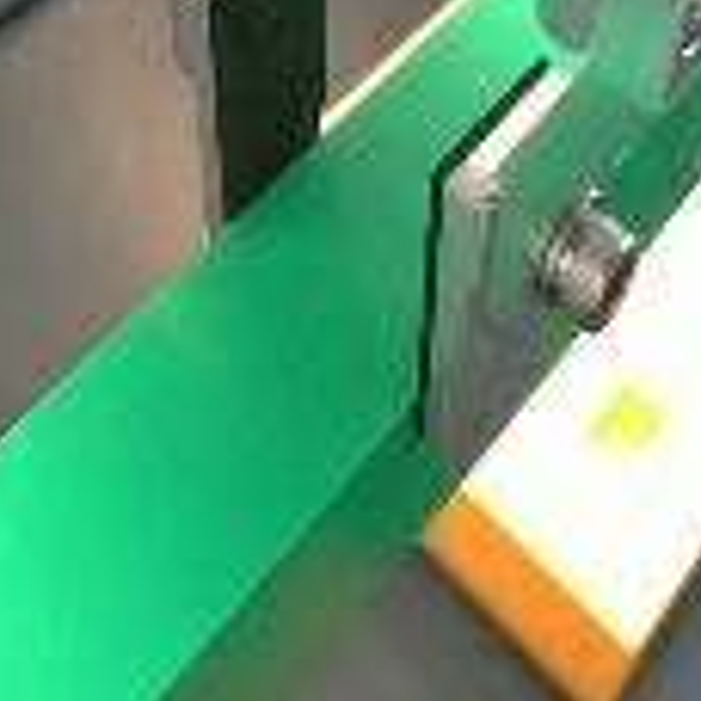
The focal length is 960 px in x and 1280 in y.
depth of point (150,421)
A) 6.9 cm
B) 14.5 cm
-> B) 14.5 cm
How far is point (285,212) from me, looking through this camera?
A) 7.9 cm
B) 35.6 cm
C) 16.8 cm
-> C) 16.8 cm
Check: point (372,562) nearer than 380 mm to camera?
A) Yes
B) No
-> A) Yes
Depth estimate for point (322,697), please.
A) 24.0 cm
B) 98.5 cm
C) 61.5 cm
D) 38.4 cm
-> D) 38.4 cm
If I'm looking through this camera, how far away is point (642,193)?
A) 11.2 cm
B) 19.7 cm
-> B) 19.7 cm
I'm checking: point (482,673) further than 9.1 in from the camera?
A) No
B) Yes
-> B) Yes
